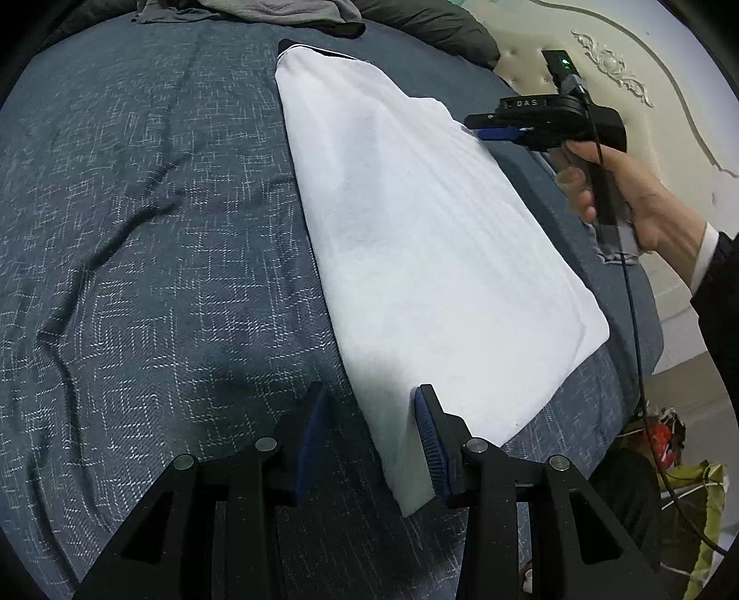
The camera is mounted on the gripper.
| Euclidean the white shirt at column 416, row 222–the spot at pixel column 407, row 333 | 7 cm |
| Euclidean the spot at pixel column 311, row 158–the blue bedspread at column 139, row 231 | 11 cm |
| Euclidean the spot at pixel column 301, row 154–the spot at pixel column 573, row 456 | 29 cm |
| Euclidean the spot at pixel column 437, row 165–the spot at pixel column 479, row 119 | 13 cm |
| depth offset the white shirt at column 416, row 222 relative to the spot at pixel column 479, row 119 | -8 cm |
